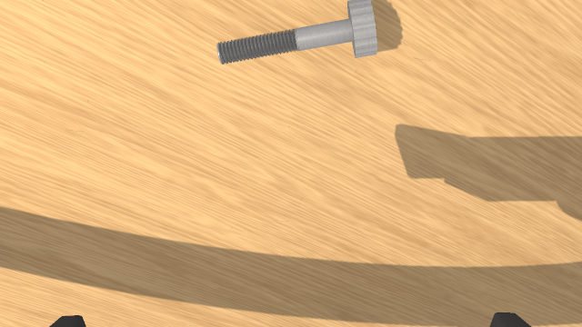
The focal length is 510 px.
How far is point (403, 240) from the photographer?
381mm

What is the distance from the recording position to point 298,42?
0.847 feet

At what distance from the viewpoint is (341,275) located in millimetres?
405

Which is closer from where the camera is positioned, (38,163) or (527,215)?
(38,163)

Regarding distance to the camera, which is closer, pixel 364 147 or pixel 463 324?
pixel 364 147

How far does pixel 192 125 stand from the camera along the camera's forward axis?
313 millimetres

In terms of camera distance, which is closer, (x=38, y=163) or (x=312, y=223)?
(x=38, y=163)

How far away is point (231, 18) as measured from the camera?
0.271 metres

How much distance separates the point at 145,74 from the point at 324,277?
21.3 cm

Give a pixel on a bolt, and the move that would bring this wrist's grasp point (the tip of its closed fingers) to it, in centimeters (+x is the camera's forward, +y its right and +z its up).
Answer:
(310,37), offset (12.7, 1.0, 10.4)

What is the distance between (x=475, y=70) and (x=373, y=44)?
7.8 cm

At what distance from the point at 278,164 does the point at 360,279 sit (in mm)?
135

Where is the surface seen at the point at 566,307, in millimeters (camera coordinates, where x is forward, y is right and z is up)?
(437, 236, -123)

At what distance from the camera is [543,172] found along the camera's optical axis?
0.341 meters

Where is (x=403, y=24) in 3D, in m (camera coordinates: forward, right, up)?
(0.275, 0.060, 0.075)

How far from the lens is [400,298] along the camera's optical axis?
0.425 meters

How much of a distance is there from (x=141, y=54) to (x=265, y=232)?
0.513ft

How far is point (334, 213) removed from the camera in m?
0.362
